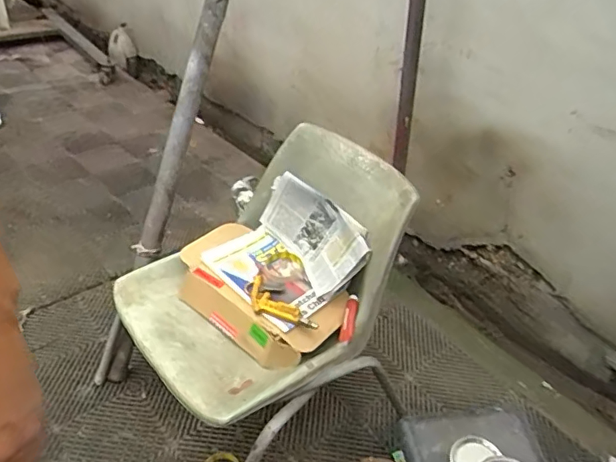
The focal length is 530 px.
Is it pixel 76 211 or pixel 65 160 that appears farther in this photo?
pixel 65 160

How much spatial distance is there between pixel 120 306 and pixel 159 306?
0.08 meters

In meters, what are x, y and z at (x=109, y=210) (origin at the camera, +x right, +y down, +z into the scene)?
(-0.734, -0.075, 1.974)

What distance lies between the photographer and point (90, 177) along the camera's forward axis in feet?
7.01

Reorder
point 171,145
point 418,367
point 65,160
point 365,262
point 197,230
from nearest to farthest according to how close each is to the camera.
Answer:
point 365,262, point 171,145, point 418,367, point 197,230, point 65,160

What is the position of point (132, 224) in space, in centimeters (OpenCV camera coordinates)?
(-64.0, -2.3, 194.6)

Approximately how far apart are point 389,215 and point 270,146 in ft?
5.04

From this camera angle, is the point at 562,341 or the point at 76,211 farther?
the point at 76,211

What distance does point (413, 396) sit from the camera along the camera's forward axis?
1.41 m

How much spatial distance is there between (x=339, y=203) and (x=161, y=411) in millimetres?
686

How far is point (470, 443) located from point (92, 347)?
3.328 ft

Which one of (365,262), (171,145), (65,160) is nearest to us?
(365,262)

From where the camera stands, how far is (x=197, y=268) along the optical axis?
1147 mm

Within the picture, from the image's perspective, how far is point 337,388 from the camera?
138.4cm

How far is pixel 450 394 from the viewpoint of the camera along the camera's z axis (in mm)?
1392

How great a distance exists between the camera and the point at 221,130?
270.0cm

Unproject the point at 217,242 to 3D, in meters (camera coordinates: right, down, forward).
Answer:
(-0.206, 0.025, 1.223)

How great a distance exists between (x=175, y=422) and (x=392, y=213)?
2.428ft

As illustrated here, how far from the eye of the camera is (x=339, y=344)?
106.5 centimetres

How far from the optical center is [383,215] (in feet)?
3.42

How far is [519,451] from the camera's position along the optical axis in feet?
3.12

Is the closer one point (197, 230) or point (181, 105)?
point (181, 105)

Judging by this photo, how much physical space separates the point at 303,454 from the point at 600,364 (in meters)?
0.91
